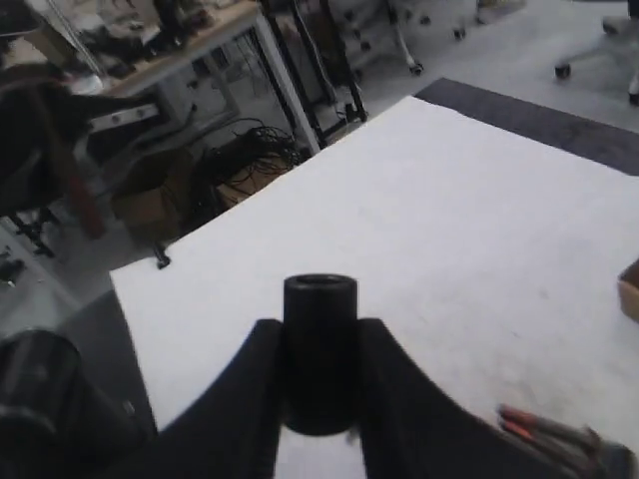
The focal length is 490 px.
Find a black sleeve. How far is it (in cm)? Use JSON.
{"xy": [319, 330], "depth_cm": 10.7}
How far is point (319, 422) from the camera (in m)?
0.106
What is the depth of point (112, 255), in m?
2.320
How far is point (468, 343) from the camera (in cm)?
48.6
